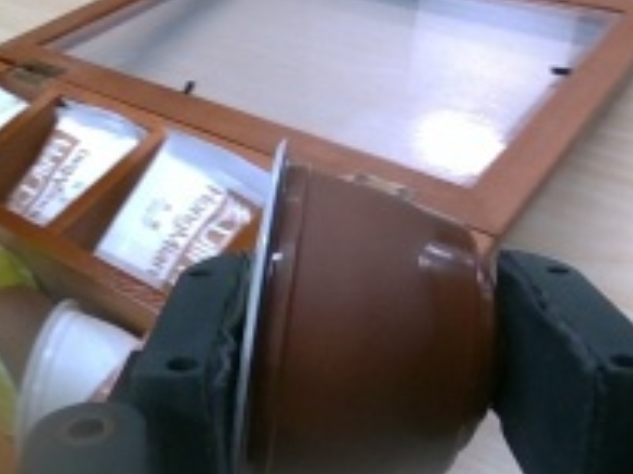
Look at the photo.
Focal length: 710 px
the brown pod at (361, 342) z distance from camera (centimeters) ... 8.4
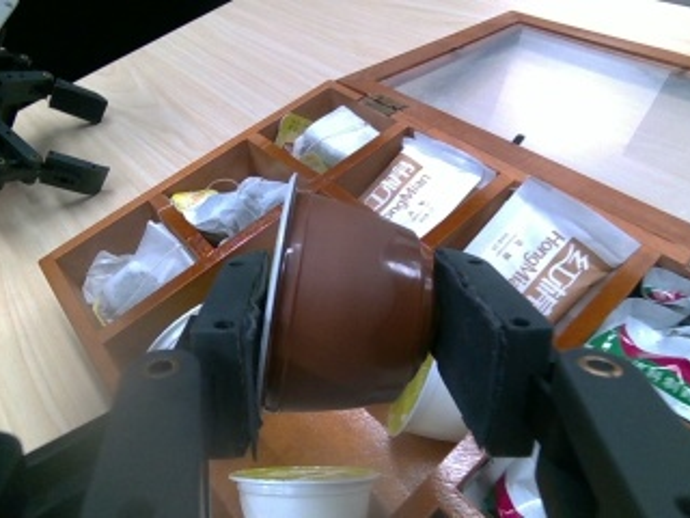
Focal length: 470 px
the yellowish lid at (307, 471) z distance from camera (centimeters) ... 15.3
